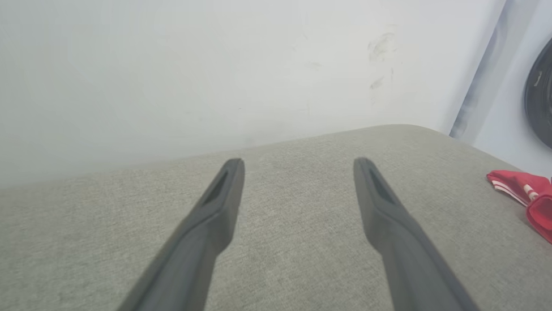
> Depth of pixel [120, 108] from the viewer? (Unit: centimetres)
The depth is 45.7 cm.
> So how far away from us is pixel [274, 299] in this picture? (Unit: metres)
0.178 m or so.
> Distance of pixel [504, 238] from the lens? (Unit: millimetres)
Pixel [504, 238] sits about 242 mm away.
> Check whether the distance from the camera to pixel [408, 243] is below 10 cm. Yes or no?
Yes.
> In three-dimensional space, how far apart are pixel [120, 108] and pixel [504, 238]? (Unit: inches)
They're about 20.9 in apart.
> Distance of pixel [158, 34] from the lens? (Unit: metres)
It's roughly 0.431 m from the lens.
